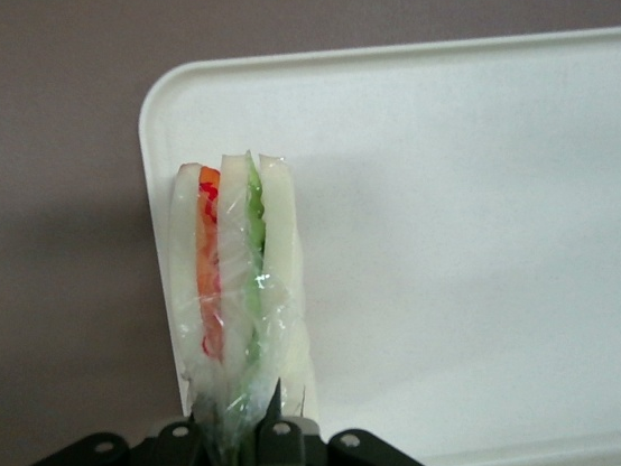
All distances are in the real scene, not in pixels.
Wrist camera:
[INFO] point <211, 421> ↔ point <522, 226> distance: 21.3 centimetres
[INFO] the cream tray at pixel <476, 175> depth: 25.0 centimetres
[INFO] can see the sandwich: Yes
